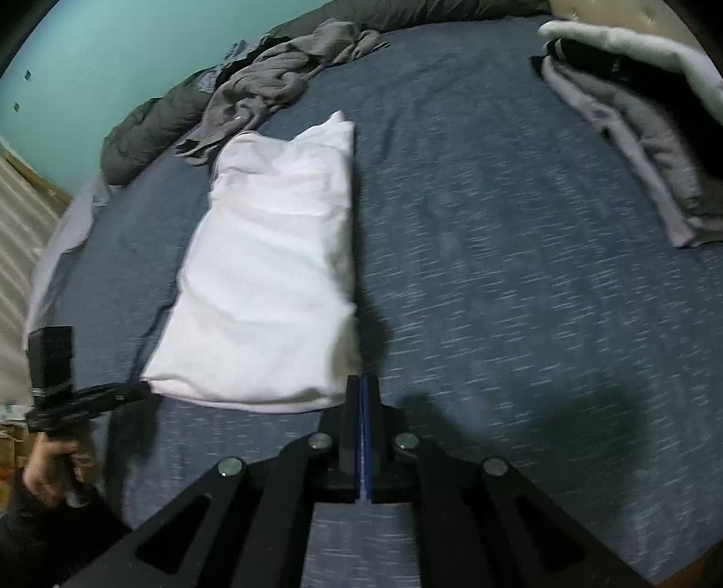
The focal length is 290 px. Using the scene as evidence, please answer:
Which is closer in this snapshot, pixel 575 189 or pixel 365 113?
pixel 575 189

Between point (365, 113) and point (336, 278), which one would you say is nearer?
point (336, 278)

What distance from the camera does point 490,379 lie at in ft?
0.479

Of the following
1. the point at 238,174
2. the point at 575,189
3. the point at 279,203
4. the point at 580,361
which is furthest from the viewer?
the point at 238,174

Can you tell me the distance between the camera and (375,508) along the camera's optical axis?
13.2 centimetres

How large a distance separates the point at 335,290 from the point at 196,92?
3.240 feet

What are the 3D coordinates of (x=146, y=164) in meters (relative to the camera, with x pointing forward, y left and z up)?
(0.796, 0.832, 0.519)

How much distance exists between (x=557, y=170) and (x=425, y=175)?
0.422 feet

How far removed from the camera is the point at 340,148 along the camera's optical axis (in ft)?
0.994

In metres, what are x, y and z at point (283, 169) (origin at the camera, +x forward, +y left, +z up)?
(0.299, 0.089, 0.144)

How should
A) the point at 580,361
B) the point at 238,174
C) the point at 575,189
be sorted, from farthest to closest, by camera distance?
the point at 238,174, the point at 575,189, the point at 580,361

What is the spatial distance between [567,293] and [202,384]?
0.906ft

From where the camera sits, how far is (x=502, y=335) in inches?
6.11

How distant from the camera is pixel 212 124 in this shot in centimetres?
51.2

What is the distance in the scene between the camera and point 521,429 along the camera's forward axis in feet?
0.410

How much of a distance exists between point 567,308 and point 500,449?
0.309 ft

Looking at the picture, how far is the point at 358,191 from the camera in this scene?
0.270m

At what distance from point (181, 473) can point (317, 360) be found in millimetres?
188

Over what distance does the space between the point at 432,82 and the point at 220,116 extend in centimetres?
47.5

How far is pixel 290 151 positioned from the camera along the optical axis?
0.311 meters

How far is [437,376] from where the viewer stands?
0.159 m

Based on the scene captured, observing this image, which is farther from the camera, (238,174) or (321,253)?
(238,174)

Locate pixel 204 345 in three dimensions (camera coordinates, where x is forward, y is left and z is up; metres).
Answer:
(0.218, 0.136, -0.043)
